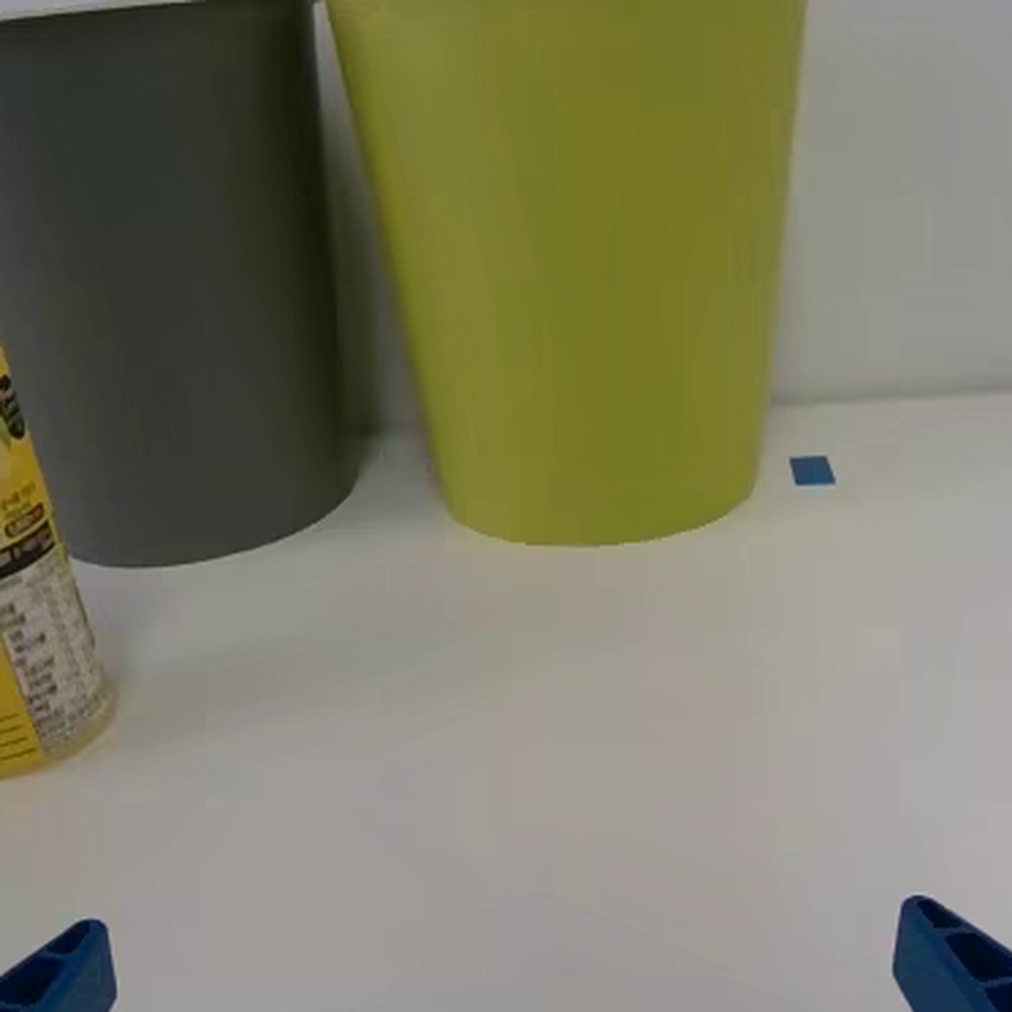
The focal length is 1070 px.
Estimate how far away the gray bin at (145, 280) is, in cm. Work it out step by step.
Real size ≈ 22.7 cm
Edge pixels: (80, 13), (149, 565)
Size in the image = sqrt((149 - 80)^2 + (565 - 13)^2) = 556 px
Distance = focal length * real size / size in the image = 1070 * 22.7 / 556 = 43.7 cm
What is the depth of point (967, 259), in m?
0.57
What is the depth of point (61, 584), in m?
0.35
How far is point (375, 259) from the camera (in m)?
0.58
